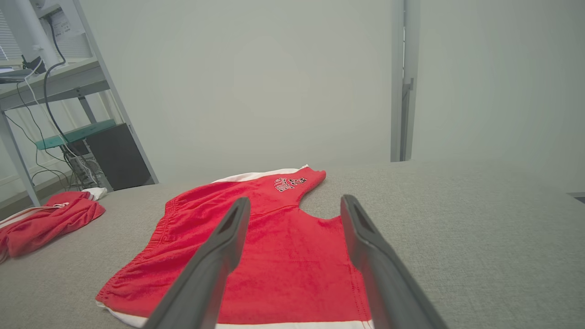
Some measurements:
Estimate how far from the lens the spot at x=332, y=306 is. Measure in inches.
The depth is 7.9 in.
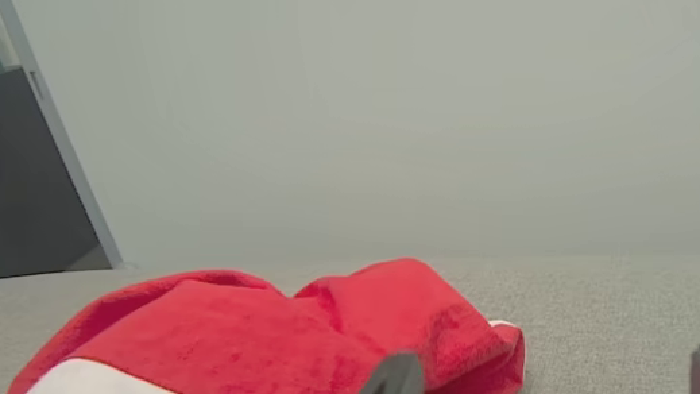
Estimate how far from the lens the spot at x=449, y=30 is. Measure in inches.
The depth is 27.8 in.
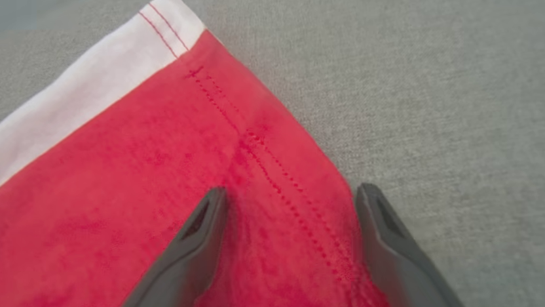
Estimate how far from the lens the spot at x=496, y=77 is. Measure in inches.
The depth is 3.6 in.
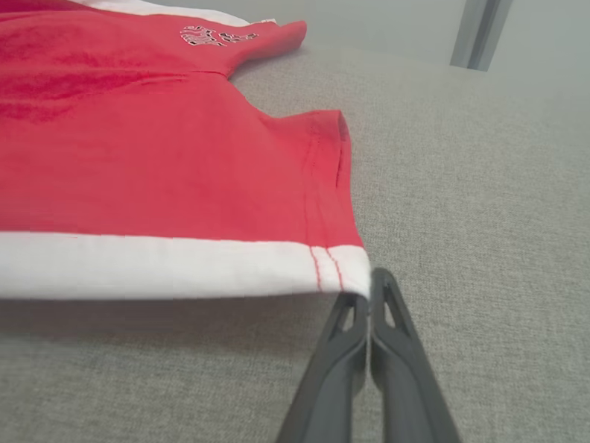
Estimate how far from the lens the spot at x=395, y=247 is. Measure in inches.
The depth is 6.2 in.
